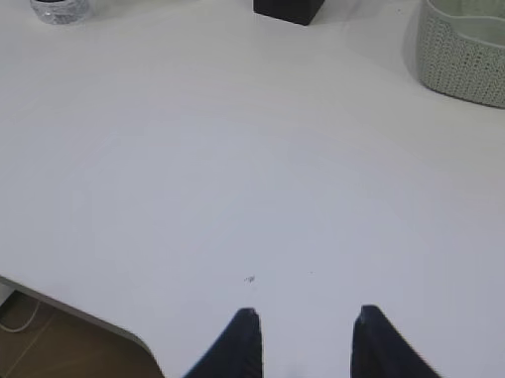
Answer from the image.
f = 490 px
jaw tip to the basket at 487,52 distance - 427 mm
